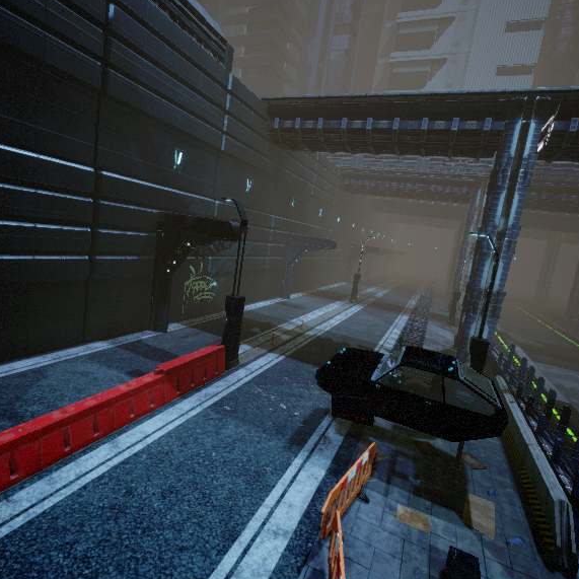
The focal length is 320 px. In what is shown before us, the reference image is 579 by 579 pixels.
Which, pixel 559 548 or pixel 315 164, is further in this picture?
pixel 315 164

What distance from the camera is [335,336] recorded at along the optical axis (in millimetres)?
16810

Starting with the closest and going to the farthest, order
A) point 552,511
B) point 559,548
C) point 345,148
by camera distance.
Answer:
point 559,548 → point 552,511 → point 345,148

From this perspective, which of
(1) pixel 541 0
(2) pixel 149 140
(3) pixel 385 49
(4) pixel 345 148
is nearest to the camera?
(2) pixel 149 140

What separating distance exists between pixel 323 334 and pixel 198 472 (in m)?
11.1

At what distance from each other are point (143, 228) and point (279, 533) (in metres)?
11.1

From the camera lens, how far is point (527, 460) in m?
7.21

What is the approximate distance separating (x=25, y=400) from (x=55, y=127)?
24.5ft

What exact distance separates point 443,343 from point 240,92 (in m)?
17.3

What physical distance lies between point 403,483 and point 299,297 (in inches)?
772

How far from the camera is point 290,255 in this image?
24024 mm

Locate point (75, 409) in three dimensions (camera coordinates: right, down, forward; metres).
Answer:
(-4.17, 2.33, 6.61)

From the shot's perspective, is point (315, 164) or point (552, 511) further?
point (315, 164)

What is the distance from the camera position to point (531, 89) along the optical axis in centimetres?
1260

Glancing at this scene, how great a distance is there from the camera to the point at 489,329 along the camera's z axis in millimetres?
14655

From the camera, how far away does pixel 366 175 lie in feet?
101

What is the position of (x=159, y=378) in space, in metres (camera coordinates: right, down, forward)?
(-3.22, 2.22, 8.33)

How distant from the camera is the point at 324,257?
33.1 meters

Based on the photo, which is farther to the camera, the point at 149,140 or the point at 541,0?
the point at 541,0

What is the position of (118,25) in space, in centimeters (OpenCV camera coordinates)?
(-537, -832, 1019)

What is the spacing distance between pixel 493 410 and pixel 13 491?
877 cm

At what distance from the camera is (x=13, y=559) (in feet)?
15.0

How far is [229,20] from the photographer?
1773 inches
